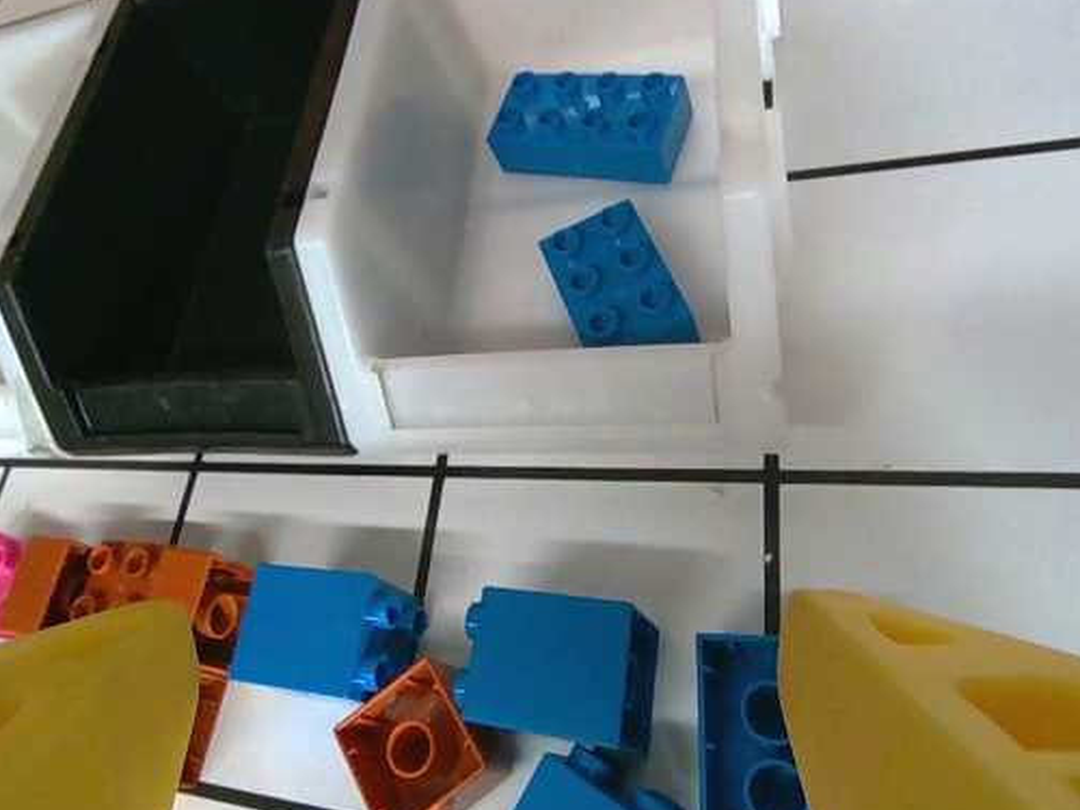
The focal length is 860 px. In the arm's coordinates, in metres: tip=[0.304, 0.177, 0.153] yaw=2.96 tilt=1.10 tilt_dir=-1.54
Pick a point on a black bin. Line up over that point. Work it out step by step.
Black bin: pixel (150, 292)
Going straight down, the gripper lands at: (693, 765)
Gap right in the picture ≈ -0.181 m
Gap up in the picture ≈ 0.174 m
Picture right, in the arm's axes = (cos(yaw), sin(yaw)) = (cos(2.96), sin(2.96)) = (-0.984, 0.181)
Picture up, in the arm's axes = (-sin(yaw), cos(yaw)) = (-0.181, -0.984)
Move = gap right × picture right + gap up × picture up = -0.181 × (-0.984, 0.181) + 0.174 × (-0.181, -0.984) = (0.147, -0.204) m
Goal = tip + move = (0.304, 0.177) + (0.147, -0.204) = (0.451, -0.027) m
Length of the move = √(0.147² + (-0.204)²) = 0.251 m
Already lined up (within 0.02 m)? 0.251 ≥ 0.02, so no
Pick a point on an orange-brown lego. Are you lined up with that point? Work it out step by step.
Orange-brown lego: pixel (417, 763)
Going straight down, the gripper lands at: (693, 765)
Gap right in the picture ≈ -0.069 m
Gap up in the picture ≈ 0.006 m
Picture right, in the arm's axes = (cos(yaw), sin(yaw)) = (cos(2.96), sin(2.96)) = (-0.984, 0.181)
Picture up, in the arm's axes = (-sin(yaw), cos(yaw)) = (-0.181, -0.984)
Move = gap right × picture right + gap up × picture up = -0.069 × (-0.984, 0.181) + 0.006 × (-0.181, -0.984) = (0.067, -0.018) m
Goal = tip + move = (0.304, 0.177) + (0.067, -0.018) = (0.371, 0.159) m
Length of the move = √(0.067² + (-0.018)²) = 0.069 m
Lined up (within 0.02 m)? 0.069 ≥ 0.02, so no
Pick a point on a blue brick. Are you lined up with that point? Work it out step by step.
Blue brick: pixel (610, 275)
Going straight down, the gripper lands at: (693, 765)
Gap right in the picture ≈ -0.004 m
Gap up in the picture ≈ 0.131 m
Picture right, in the arm's axes = (cos(yaw), sin(yaw)) = (cos(2.96), sin(2.96)) = (-0.984, 0.181)
Picture up, in the arm's axes = (-sin(yaw), cos(yaw)) = (-0.181, -0.984)
Move = gap right × picture right + gap up × picture up = -0.004 × (-0.984, 0.181) + 0.131 × (-0.181, -0.984) = (-0.020, -0.130) m
Goal = tip + move = (0.304, 0.177) + (-0.020, -0.130) = (0.284, 0.047) m
Length of the move = √((-0.020)² + (-0.130)²) = 0.132 m
Lined up (within 0.02 m)? 0.132 ≥ 0.02, so no
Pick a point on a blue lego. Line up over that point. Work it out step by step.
Blue lego: pixel (601, 126)
Going straight down, the gripper lands at: (693, 765)
Gap right in the picture ≈ 0.001 m
Gap up in the picture ≈ 0.186 m
Picture right, in the arm's axes = (cos(yaw), sin(yaw)) = (cos(2.96), sin(2.96)) = (-0.984, 0.181)
Picture up, in the arm's axes = (-sin(yaw), cos(yaw)) = (-0.181, -0.984)
Move = gap right × picture right + gap up × picture up = 0.001 × (-0.984, 0.181) + 0.186 × (-0.181, -0.984) = (-0.035, -0.183) m
Goal = tip + move = (0.304, 0.177) + (-0.035, -0.183) = (0.269, -0.006) m
Length of the move = √((-0.035)² + (-0.183)²) = 0.186 m
Already lined up (within 0.02 m)? 0.186 ≥ 0.02, so no
